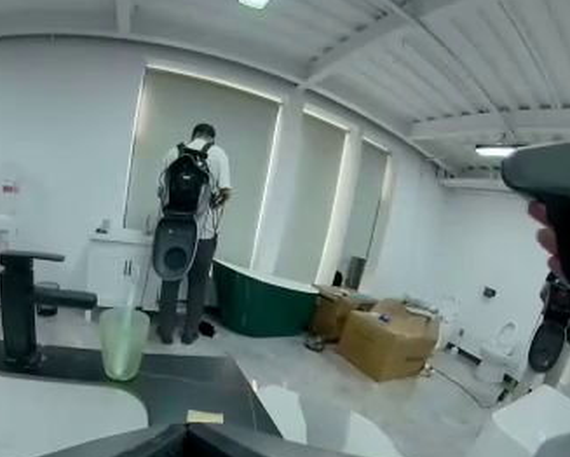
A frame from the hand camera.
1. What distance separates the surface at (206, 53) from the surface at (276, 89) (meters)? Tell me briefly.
0.92 m
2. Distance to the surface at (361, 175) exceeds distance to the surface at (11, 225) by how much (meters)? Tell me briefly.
The gap is 2.56 m.
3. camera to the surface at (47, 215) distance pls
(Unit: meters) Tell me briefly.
Roughly 1.88 m from the viewpoint.
